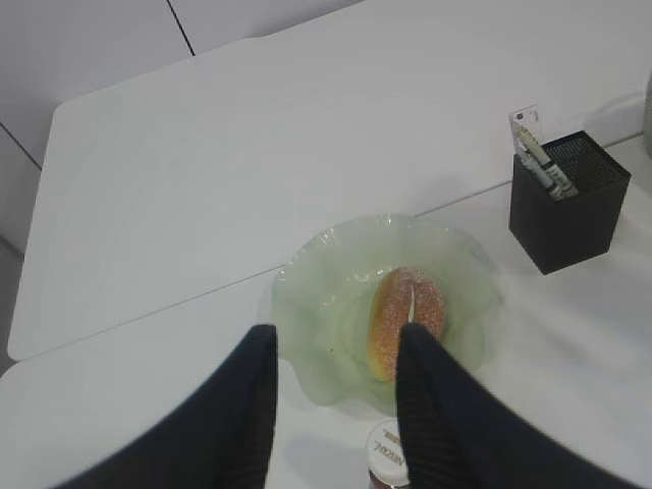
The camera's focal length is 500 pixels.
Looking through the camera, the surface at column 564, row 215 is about 45cm away.
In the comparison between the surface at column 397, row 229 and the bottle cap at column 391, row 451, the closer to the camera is the bottle cap at column 391, row 451.
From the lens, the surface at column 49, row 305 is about 65cm away.
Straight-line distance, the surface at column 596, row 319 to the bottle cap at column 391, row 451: 29cm.
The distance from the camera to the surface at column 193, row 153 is 80cm.
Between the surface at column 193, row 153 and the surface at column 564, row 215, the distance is 56cm.
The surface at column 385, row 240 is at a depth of 55cm.
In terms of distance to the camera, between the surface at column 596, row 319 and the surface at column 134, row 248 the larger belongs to the surface at column 134, row 248.
